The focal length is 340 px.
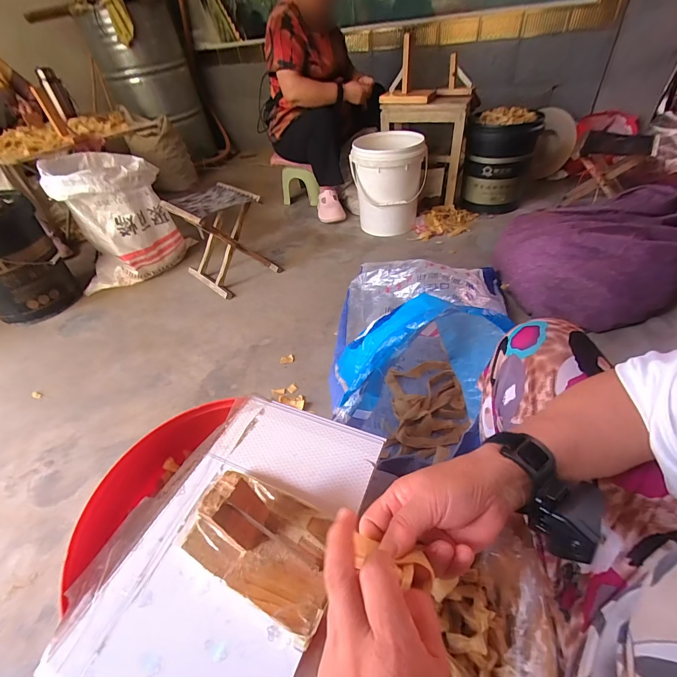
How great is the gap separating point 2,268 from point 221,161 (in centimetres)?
176.3

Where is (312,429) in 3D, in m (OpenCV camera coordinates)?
(-0.031, 0.111, 0.418)

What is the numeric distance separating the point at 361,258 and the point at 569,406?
116.6cm

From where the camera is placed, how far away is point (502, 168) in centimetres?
143.4

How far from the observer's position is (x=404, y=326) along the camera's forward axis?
0.524 metres

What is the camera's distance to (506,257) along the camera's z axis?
1136 millimetres

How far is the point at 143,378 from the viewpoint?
1.003m

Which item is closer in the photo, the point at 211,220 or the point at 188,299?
the point at 211,220

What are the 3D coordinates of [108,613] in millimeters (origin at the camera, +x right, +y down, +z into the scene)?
(-200, 239, 300)

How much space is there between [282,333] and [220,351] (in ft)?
0.645

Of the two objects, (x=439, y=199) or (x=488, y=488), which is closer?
(x=488, y=488)

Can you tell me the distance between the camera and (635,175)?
1.536m

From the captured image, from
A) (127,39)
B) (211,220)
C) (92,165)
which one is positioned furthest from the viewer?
(127,39)

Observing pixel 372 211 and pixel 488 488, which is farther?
pixel 372 211

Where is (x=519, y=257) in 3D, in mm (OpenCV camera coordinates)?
(565, -253, 1071)

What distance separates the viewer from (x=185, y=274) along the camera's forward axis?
142.4 cm

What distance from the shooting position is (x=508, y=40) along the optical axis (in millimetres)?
1839

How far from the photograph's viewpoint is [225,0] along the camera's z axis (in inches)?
77.06

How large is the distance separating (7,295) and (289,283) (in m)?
0.947

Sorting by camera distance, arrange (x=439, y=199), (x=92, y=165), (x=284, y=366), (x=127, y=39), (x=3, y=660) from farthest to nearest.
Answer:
(x=127, y=39) > (x=439, y=199) > (x=92, y=165) > (x=284, y=366) > (x=3, y=660)

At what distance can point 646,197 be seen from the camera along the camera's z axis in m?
1.045

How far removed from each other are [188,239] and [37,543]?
50.77 inches

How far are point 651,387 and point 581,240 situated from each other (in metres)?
0.873
